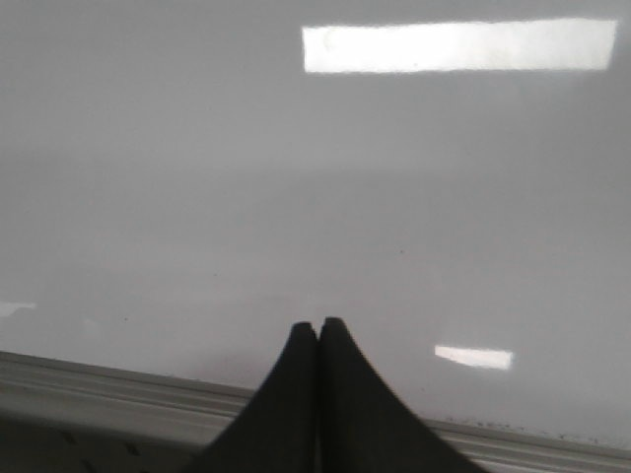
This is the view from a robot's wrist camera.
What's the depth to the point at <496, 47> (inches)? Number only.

6

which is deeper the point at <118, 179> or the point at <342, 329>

point at <118, 179>

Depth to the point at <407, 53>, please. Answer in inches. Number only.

6

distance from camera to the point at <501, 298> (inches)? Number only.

6

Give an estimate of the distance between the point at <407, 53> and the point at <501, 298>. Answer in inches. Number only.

3

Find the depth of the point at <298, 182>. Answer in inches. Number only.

6

